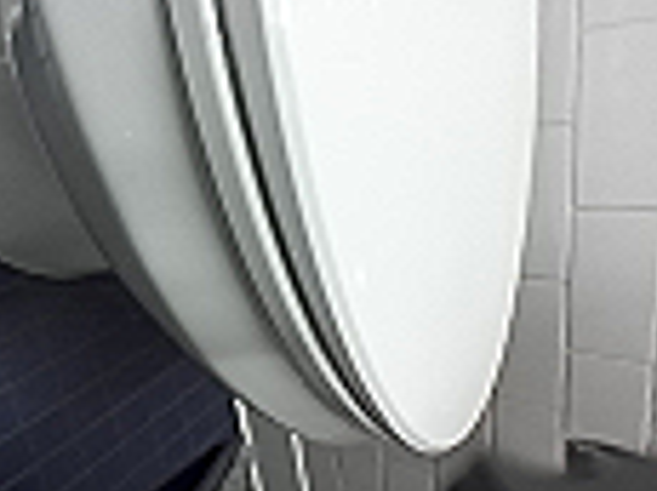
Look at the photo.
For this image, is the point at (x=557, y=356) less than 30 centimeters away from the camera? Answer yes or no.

no

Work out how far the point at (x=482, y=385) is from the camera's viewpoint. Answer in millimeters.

362

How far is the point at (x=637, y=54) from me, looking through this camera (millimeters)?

432

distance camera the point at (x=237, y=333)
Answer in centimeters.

22.8

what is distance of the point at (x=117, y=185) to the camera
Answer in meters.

0.197

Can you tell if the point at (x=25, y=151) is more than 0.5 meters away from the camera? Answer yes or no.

no

